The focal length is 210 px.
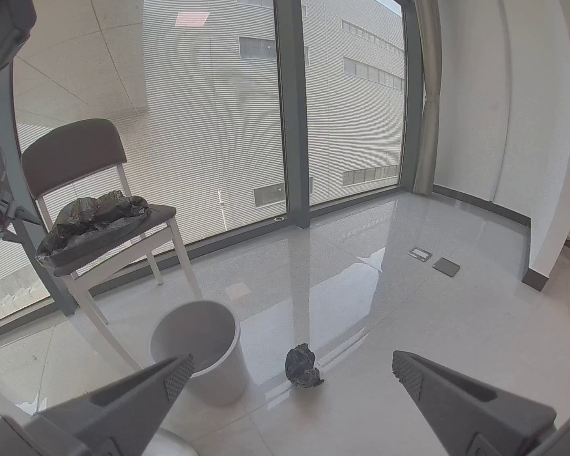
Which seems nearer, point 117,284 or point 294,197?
point 117,284

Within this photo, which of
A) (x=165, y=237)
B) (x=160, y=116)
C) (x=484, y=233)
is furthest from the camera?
(x=484, y=233)

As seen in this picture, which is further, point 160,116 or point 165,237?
point 160,116

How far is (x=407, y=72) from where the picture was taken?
161.5 cm

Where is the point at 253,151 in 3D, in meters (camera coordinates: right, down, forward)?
(-0.187, -0.460, 1.223)

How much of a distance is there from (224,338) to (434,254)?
1163 mm

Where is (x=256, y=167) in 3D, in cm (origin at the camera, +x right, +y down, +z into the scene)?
(-17.6, -37.0, 126.6)

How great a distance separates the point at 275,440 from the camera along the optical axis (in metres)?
0.361

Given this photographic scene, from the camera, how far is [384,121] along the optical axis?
1729mm

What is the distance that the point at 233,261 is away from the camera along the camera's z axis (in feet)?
3.619

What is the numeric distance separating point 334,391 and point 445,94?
2582 millimetres

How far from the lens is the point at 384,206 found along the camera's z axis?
5.679 ft

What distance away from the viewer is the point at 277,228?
1.397 metres

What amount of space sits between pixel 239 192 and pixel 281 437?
3.898 feet

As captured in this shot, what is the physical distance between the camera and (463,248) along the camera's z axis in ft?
3.502

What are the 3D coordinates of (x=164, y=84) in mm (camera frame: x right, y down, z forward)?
(-582, -707, 833)

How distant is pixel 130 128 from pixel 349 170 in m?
1.529

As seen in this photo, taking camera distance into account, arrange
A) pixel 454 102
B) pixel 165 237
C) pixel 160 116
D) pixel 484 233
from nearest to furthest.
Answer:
1. pixel 165 237
2. pixel 160 116
3. pixel 484 233
4. pixel 454 102

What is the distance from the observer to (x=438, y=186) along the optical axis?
1.997 m

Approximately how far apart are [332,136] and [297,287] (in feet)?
3.736

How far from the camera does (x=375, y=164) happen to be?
6.092 ft

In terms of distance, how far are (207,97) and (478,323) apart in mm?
1622

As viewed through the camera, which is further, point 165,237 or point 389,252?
point 389,252
